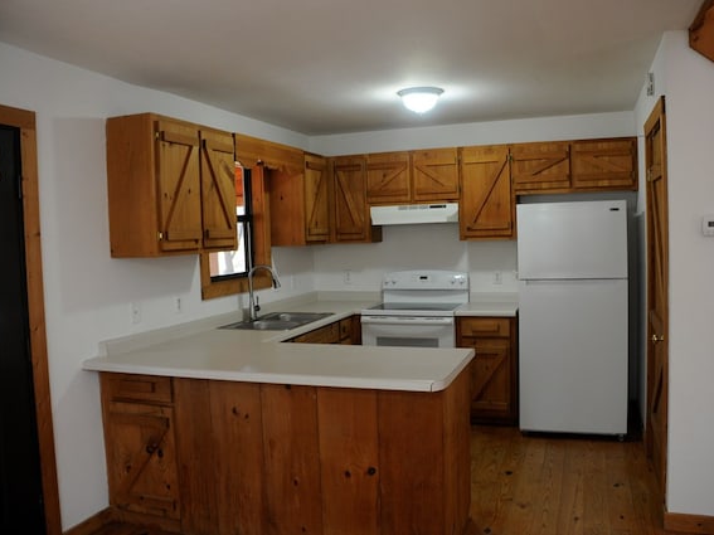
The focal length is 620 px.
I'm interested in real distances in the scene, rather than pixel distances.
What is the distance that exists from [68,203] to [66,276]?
37cm

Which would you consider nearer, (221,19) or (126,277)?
(221,19)

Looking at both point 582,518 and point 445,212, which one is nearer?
point 582,518

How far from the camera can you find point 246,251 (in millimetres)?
4885

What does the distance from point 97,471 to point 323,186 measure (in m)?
2.93

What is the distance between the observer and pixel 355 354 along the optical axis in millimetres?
3161

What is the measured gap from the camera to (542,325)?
450 centimetres

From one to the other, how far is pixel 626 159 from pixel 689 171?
1874mm

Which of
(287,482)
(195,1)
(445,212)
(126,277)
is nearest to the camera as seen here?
(195,1)

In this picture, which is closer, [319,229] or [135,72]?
[135,72]

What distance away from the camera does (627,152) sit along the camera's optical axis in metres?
4.69

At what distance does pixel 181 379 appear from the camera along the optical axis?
3131mm

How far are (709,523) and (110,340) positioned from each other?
3.17 meters

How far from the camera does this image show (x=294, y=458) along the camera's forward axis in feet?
9.57

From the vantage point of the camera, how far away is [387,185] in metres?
5.32

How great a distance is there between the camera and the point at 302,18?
2635mm

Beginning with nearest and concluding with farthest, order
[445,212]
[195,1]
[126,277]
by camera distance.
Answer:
[195,1], [126,277], [445,212]

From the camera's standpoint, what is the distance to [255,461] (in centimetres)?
301

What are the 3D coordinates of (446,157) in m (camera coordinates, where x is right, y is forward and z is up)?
(0.74, 5.12, 0.90)

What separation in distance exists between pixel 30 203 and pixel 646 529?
3.39m

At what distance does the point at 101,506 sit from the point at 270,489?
100 cm

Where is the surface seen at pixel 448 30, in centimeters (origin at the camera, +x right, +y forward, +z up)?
(42, 283, 108)

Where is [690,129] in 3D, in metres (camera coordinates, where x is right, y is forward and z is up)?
(1.58, 2.91, 0.66)
